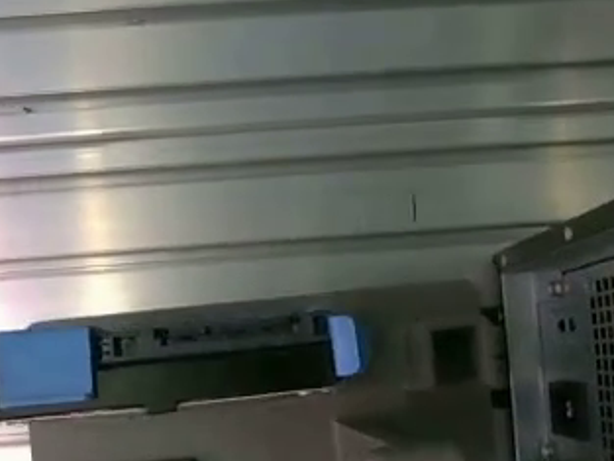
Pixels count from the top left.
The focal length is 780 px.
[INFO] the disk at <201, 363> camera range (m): 0.21
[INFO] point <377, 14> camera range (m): 0.40
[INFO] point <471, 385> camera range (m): 0.37
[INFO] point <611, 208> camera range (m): 0.27
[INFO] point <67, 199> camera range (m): 0.37
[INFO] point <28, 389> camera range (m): 0.20
